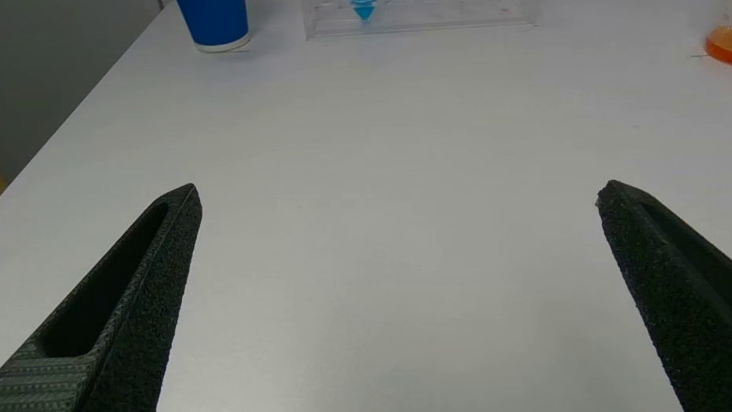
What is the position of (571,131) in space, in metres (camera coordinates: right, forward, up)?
(0.149, 0.365, 0.054)

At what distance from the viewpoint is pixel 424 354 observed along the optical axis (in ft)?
0.78

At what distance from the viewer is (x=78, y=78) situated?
833 mm

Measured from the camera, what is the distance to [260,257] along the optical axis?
29.5 centimetres

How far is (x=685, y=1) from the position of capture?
0.53m

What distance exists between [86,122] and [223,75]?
126mm

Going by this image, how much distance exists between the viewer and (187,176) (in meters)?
0.36

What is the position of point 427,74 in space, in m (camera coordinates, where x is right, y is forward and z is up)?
(0.054, 0.448, 0.116)

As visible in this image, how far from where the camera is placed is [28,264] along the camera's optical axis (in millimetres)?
306

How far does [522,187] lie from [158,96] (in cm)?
32.8

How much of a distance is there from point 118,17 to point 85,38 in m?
0.07

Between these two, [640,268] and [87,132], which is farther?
[87,132]

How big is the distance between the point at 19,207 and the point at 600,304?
1.226 feet

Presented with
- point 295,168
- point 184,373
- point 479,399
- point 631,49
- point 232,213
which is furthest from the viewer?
point 631,49

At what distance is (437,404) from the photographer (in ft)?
0.72

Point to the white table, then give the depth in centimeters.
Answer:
[372,247], 29.5 centimeters

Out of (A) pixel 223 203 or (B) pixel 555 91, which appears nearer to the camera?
(A) pixel 223 203

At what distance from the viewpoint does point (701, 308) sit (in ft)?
0.27
